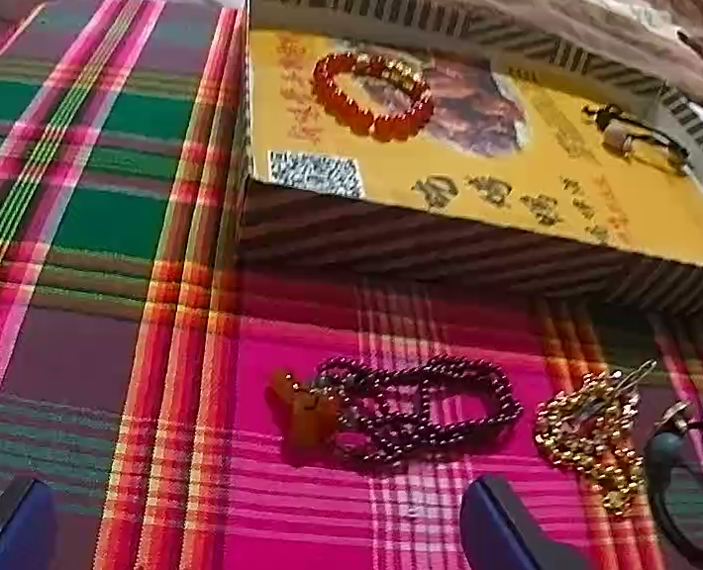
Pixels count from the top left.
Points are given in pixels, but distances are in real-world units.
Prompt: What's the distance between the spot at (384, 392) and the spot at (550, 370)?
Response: About 69 mm

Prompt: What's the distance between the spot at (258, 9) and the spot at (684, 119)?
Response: About 316 mm

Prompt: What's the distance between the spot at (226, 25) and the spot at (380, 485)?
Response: About 299 mm

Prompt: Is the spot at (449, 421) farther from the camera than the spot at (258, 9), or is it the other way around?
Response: The spot at (258, 9)

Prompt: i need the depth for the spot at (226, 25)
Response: About 349 mm

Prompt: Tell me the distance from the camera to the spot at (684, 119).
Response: About 400 mm

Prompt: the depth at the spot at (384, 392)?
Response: About 184 mm

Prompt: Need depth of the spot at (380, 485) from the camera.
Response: About 162 mm

